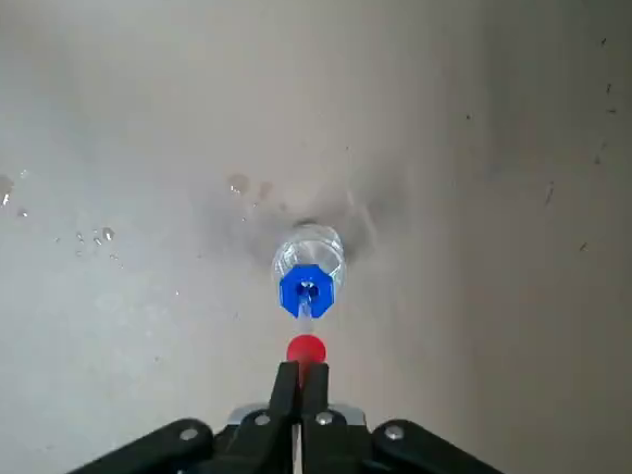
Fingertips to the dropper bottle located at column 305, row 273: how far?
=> Approximately 117 millimeters
